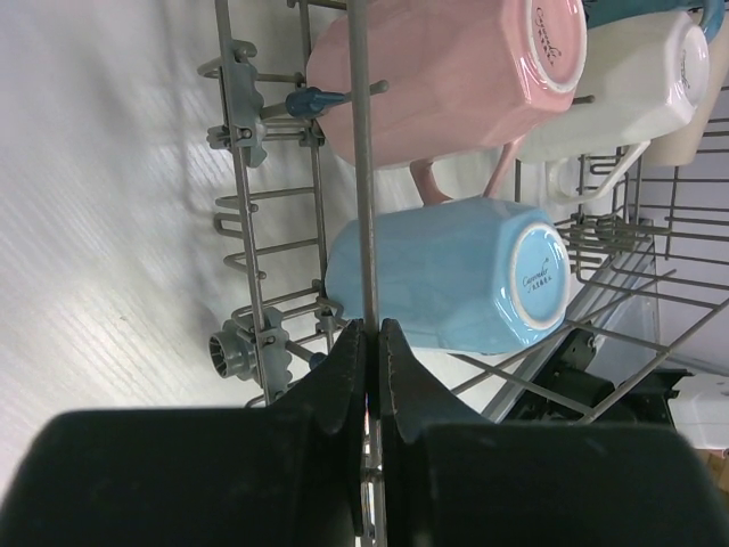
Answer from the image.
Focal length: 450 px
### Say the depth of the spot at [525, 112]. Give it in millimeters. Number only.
173

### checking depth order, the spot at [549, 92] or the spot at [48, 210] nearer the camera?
spot at [549, 92]

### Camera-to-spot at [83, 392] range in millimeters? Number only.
233

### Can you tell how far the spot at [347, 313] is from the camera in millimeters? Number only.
226

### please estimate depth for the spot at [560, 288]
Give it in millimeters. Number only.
212

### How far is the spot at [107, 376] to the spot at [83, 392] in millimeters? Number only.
13

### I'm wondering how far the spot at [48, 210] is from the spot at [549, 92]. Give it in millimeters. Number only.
225

